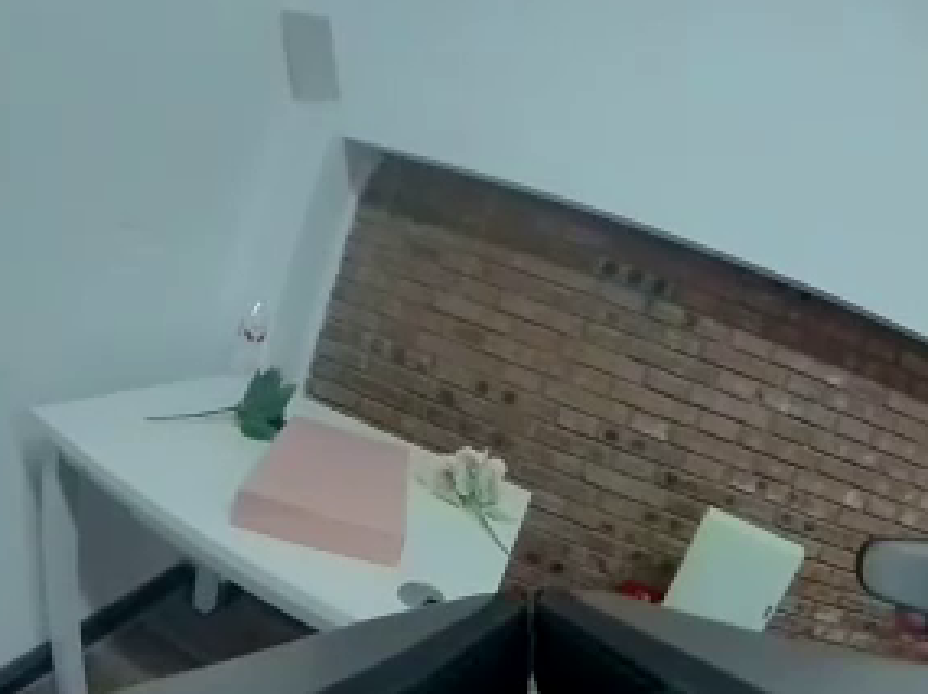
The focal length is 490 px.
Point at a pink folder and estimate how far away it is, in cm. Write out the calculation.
Position in the image: (327, 487)
Edge pixels: (255, 469), (403, 507)
Span in pixels = √((403 − 255)² + (507 − 469)²) = 153 px
Actual span ≈ 23.1 cm
Distance from the camera = focal length × actual span / span in pixels = 490 × 23.1 / 153 = 74.0 cm
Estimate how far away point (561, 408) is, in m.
1.316
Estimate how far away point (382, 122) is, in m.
1.158
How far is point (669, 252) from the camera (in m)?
1.261
